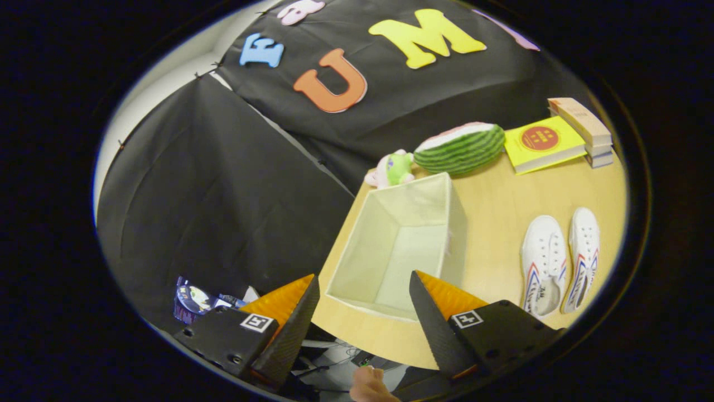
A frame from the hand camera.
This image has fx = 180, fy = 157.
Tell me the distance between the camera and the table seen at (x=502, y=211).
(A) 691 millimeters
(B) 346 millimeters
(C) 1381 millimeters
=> B
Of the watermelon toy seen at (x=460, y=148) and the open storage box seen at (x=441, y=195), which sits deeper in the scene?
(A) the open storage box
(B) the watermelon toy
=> B
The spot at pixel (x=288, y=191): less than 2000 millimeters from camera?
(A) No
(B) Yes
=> B
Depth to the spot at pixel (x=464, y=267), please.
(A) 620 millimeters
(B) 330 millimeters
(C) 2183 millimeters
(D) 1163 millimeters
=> B
